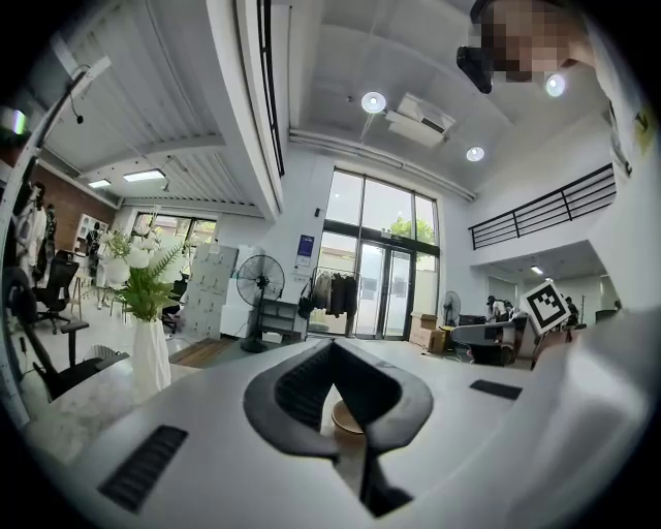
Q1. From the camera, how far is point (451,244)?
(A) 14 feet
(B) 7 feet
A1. A

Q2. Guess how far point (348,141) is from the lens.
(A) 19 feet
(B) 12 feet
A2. B

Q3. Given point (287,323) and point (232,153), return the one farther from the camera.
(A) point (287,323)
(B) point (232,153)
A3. A

